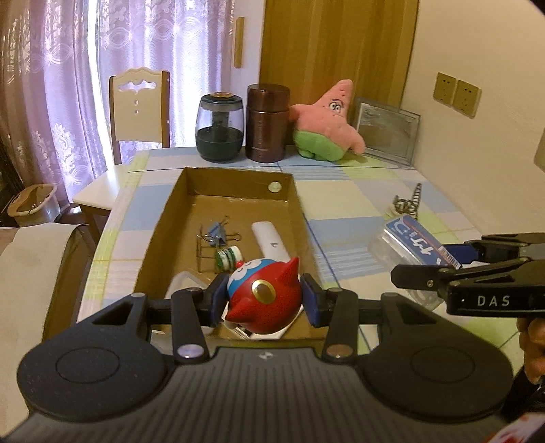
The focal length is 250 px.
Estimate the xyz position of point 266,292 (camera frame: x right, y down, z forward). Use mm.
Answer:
(1, 38, 122)

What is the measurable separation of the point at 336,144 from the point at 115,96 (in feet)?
3.752

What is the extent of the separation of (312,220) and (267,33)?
48.8cm

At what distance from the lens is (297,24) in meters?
0.526

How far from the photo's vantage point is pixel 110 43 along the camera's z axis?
0.977m

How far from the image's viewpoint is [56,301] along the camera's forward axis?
55.4cm

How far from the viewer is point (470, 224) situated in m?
0.510

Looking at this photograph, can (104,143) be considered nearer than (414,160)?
No

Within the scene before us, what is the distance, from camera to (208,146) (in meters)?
0.599

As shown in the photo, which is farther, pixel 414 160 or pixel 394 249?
pixel 414 160

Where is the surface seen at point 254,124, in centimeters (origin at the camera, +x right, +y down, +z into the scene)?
(-2.8, -22.8, 60.3)

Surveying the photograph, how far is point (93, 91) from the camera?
1108mm

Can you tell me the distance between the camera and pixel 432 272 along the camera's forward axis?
14.5 cm

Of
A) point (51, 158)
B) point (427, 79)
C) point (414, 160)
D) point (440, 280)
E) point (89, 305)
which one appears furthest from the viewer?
point (51, 158)

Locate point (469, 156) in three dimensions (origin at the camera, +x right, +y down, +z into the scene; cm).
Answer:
(54.5, -16.0, 50.2)

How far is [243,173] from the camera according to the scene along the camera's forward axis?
485 millimetres

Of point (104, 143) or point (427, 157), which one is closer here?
point (427, 157)

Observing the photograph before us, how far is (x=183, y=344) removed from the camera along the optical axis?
0.206 feet

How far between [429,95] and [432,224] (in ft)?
1.389

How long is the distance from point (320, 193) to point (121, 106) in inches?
45.02

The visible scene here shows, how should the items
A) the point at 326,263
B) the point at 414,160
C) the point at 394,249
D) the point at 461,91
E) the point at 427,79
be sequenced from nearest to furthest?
1. the point at 394,249
2. the point at 326,263
3. the point at 461,91
4. the point at 427,79
5. the point at 414,160

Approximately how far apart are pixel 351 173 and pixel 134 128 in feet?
3.603

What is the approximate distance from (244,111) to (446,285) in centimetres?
58.8
